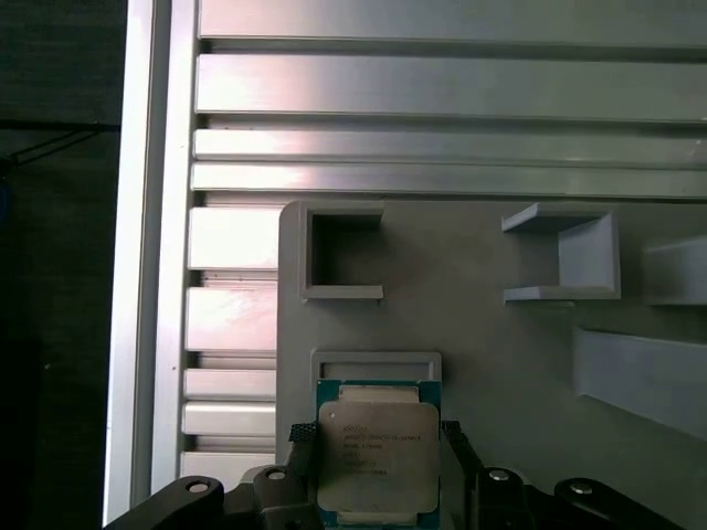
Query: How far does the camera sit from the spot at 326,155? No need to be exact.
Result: 9 in
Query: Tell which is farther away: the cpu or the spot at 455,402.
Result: the spot at 455,402
